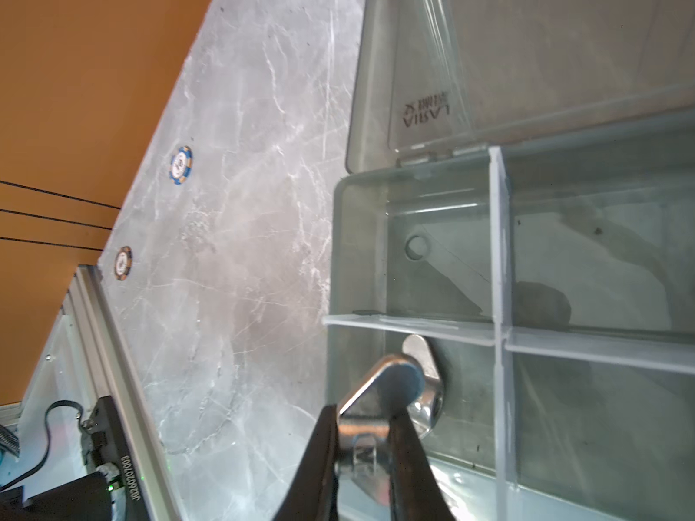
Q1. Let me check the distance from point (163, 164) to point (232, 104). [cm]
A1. approx. 12.7 centimetres

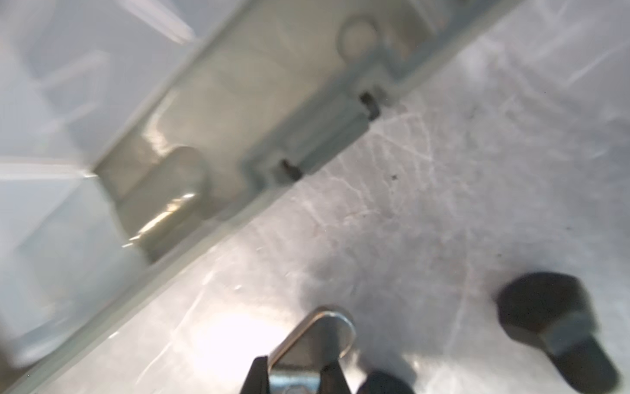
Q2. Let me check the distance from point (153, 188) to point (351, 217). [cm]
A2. approx. 8.4 centimetres

